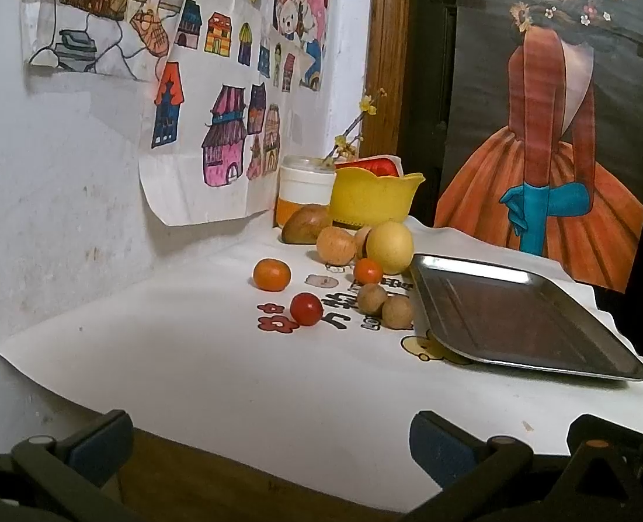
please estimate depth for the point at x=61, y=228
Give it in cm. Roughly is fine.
Somewhere near 26cm.

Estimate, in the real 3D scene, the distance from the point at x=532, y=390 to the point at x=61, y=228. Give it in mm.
Looks like 349mm.

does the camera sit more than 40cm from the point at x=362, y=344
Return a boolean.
false

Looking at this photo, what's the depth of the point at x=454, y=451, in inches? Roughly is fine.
Looks like 4in.

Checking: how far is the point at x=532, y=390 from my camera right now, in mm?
That's 268mm.

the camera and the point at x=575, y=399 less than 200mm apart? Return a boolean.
false

